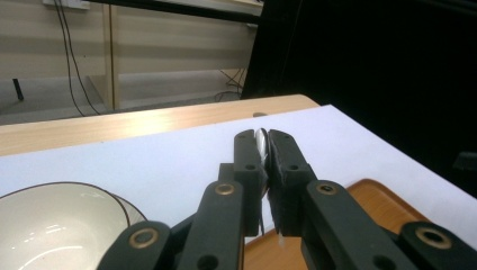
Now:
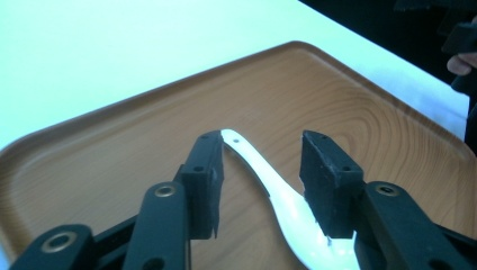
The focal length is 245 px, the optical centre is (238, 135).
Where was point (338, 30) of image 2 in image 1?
[401, 160]
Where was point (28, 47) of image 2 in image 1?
[192, 184]
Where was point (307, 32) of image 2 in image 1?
[374, 163]
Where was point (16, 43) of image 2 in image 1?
[186, 181]
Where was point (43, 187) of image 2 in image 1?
out of view
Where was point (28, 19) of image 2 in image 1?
[190, 160]
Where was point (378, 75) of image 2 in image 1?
[443, 214]
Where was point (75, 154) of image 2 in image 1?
out of view
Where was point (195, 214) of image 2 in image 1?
on the gripper
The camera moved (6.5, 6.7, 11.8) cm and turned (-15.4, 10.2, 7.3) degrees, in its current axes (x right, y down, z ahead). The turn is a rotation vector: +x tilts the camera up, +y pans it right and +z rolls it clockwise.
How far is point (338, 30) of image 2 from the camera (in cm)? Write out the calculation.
In image 1: (401, 160)
Lens distortion: small
Without the rotation = (401, 160) rotated by (15.4, -10.2, -7.3) degrees = (344, 78)
Parallax in y = 78 - 30 = 48 px
Pixels from centre = 78 - 135 = -57 px
Depth = (focal length * move down - pixels from centre * move ahead) / parallax = (245 * 6.7 - (-57) * 11.8) / 48 = (1641.5 - (-672.6)) / 48 = 2314.1 / 48 = 48.2 cm
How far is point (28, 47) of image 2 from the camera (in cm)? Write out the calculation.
In image 1: (192, 184)
Lens distortion: small
Without the rotation = (192, 184) rotated by (15.4, -10.2, -7.3) degrees = (149, 127)
Parallax in x = 149 - 28 = 121 px
Pixels from centre = 149 - 238 = -89 px
Depth = (focal length * move right - pixels from centre * move ahead) / parallax = (245 * 6.5 - (-89) * 11.8) / 121 = (1592.5 - (-1050.2)) / 121 = 2642.7 / 121 = 21.8 cm
